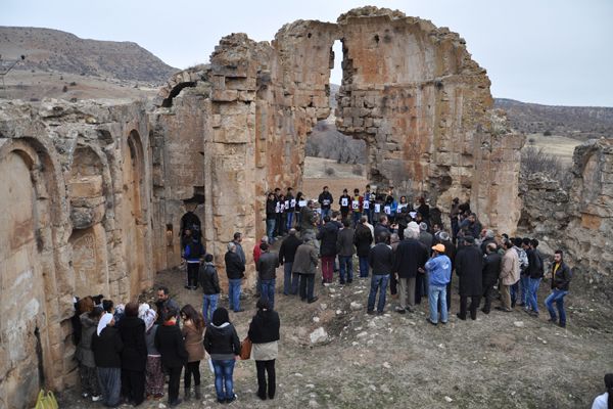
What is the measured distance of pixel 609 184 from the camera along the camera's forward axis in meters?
12.7

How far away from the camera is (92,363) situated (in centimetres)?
777

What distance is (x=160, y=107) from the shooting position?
14.9 meters

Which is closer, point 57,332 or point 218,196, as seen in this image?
point 57,332

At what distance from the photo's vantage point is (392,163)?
18422mm

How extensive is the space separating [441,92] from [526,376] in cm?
989

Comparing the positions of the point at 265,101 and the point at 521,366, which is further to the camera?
the point at 265,101

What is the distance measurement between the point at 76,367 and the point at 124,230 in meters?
3.79

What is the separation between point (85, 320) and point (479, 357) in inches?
246

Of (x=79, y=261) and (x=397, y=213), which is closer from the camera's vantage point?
(x=79, y=261)

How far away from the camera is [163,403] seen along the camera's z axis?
7723 millimetres

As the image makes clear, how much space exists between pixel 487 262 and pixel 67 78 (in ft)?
142

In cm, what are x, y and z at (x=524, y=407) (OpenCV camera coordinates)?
(316, 294, 803)

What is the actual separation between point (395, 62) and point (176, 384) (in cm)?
1333

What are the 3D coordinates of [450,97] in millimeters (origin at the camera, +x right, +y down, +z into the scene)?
(4224, -3142, 16297)

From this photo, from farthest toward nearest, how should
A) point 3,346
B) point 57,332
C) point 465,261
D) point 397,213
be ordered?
point 397,213
point 465,261
point 57,332
point 3,346

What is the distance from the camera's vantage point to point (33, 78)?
43.4 m

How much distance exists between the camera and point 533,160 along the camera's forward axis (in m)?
33.2

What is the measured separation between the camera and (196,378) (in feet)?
25.7

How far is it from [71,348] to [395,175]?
1246 cm

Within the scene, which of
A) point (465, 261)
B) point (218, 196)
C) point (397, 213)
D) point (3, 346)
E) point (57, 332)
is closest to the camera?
point (3, 346)

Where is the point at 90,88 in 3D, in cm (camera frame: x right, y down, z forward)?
(-1649, -885, 4225)

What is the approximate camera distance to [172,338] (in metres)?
7.21
